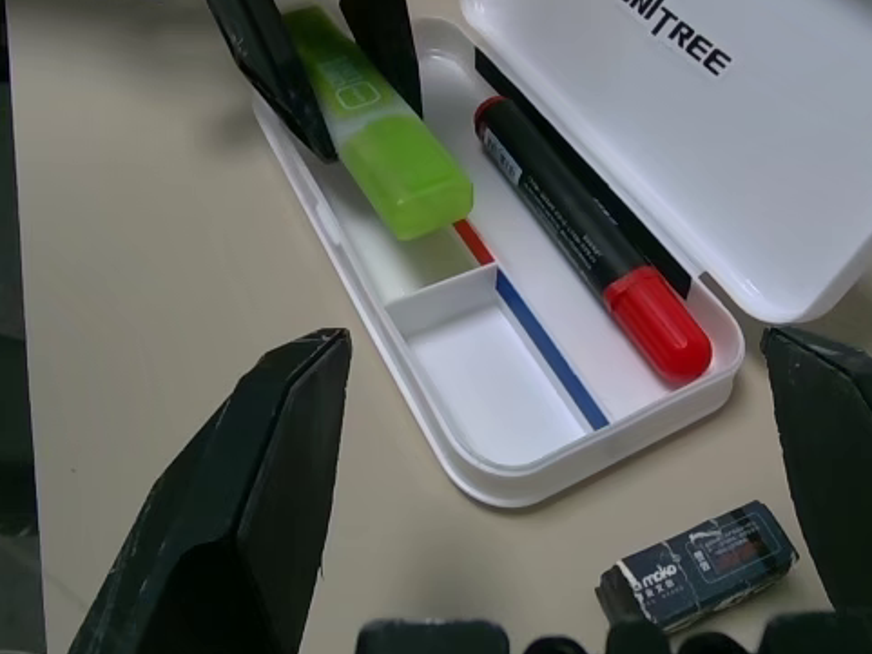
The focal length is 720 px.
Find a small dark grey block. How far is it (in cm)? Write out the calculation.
Location: (706, 564)
Endpoints: (609, 619), (784, 531)
Size in pixels = √((784 - 609)² + (619 - 531)²) = 196 px
Actual size ≈ 4.3 cm
Distance from the camera = focal length × actual size / size in pixels = 720 × 4.3 / 196 = 15.8 cm
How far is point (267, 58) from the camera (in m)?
0.20
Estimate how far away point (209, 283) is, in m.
0.21
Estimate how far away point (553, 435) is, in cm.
18.2
